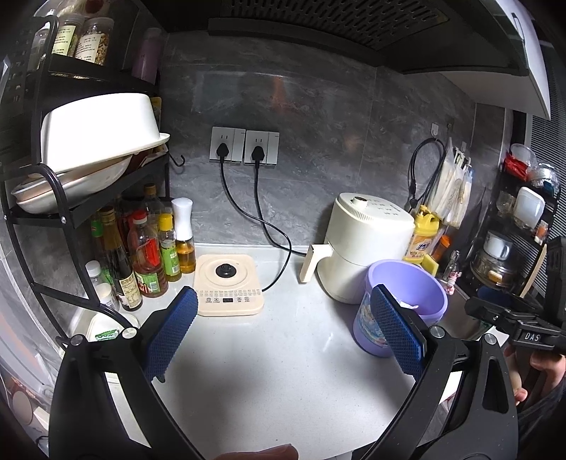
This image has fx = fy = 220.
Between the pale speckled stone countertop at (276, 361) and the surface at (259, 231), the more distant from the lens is the surface at (259, 231).
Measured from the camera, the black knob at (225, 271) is 564 mm away.
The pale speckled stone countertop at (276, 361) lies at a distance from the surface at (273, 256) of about 356 mm.
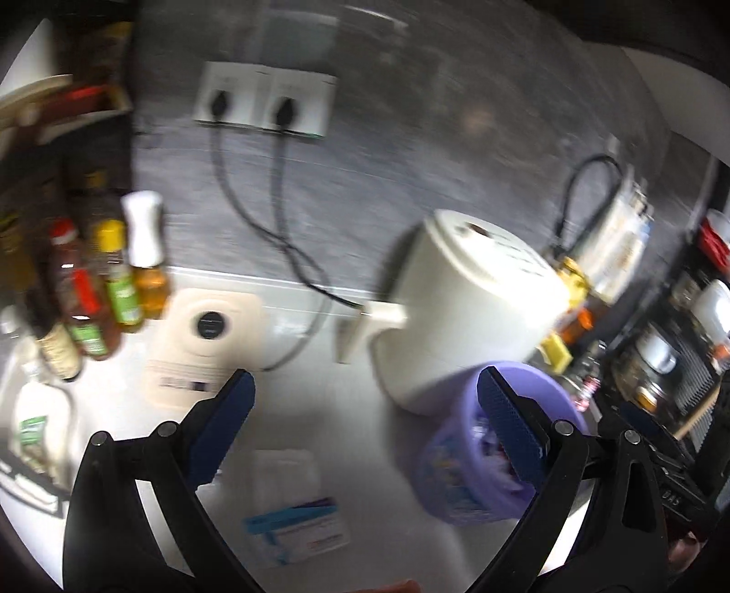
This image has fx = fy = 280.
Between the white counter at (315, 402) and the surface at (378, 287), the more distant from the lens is the surface at (378, 287).
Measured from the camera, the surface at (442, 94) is 312 mm away.
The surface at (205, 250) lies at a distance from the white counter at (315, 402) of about 301 mm.
